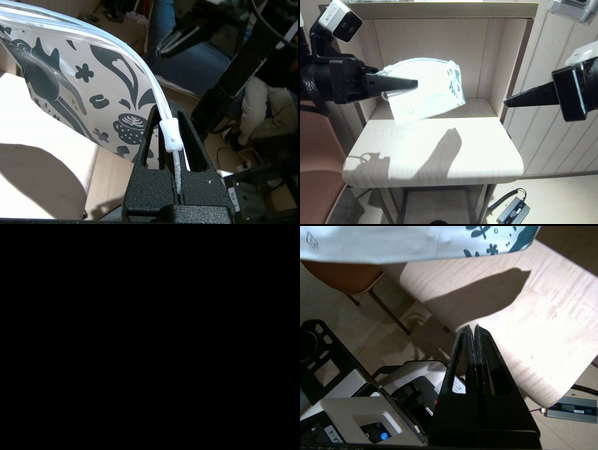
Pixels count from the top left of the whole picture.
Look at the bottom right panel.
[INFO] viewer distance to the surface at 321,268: 812 millimeters
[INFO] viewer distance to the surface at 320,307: 1363 millimeters
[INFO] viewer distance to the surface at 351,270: 778 millimeters
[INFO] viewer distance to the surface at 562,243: 341 millimeters
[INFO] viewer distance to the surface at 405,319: 1211 millimeters
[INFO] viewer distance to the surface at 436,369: 843 millimeters
